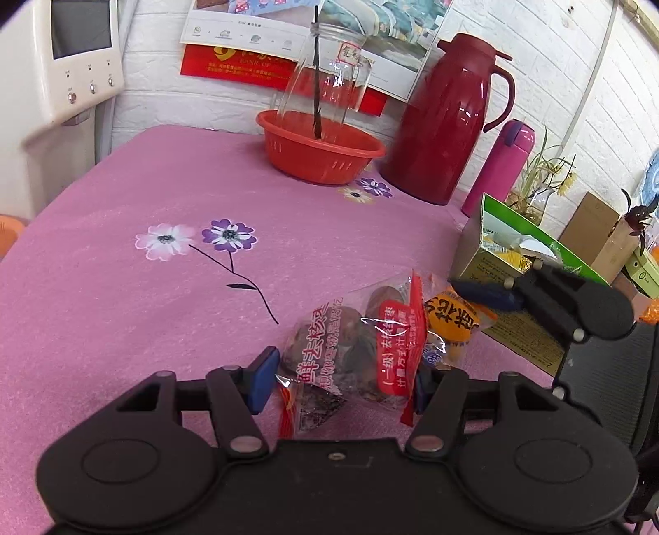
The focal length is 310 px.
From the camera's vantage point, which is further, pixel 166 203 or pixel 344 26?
pixel 344 26

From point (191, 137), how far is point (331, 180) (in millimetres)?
241

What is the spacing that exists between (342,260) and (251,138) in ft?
1.063

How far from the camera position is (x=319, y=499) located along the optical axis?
44 mm

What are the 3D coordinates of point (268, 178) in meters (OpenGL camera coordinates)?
(-0.084, 0.126, -0.357)

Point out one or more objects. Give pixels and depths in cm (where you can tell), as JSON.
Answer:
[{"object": "pink bottle", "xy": [498, 169], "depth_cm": 43.3}, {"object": "green snack box", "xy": [518, 254], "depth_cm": 27.0}, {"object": "orange snack packet", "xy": [451, 319], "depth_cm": 18.2}, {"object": "pink tablecloth", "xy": [123, 296], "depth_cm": 16.5}, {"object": "red basket", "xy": [321, 152], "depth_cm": 33.4}, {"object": "white appliance", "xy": [61, 61]}]

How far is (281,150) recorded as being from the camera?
350 mm

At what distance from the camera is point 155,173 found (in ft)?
0.958

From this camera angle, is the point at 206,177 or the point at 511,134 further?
the point at 511,134

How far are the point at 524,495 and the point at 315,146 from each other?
34.5 cm

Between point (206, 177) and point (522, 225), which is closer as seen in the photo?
point (206, 177)

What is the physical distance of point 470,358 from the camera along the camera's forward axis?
226 millimetres

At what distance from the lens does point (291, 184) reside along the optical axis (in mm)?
362

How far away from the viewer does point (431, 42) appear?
38.4cm

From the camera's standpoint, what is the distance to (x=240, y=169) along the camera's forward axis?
1.166 ft

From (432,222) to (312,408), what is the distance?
347 mm

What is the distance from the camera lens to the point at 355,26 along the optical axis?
1.185 ft

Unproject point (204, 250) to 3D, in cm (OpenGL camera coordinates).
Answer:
(-10.4, 2.4, -22.4)
